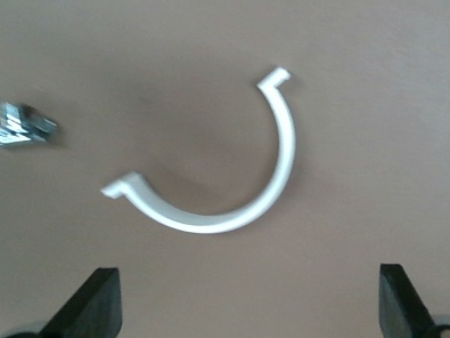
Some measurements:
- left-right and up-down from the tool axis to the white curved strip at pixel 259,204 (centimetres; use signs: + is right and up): -1, -4
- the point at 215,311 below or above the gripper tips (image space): below
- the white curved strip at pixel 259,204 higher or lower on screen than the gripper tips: higher
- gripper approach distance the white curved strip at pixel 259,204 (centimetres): 22
